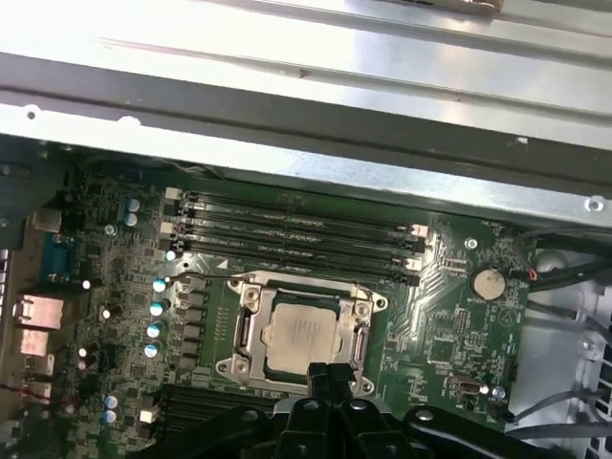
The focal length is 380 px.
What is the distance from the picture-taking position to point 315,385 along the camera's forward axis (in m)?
0.138

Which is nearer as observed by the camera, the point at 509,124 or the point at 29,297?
the point at 29,297

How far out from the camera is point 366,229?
0.796 ft

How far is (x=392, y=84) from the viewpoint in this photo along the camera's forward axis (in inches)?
10.51

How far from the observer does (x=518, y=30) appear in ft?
0.863

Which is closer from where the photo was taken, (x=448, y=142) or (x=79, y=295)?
(x=448, y=142)

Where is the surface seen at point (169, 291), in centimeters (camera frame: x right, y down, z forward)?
(-8.7, 3.6, 24.4)

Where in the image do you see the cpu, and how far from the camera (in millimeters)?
(298,338), 238 millimeters

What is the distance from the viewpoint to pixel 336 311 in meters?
0.240

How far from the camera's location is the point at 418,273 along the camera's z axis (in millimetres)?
234

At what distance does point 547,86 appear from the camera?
266 millimetres

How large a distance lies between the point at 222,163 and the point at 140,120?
2.2 cm

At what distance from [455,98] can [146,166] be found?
0.216 meters

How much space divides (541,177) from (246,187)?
17.7 cm

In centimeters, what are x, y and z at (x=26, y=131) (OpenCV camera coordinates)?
(-6.7, -2.5, 9.0)

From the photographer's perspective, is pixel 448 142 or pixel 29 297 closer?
pixel 448 142

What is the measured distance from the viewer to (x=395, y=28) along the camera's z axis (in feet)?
0.863

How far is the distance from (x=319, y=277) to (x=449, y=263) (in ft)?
0.281
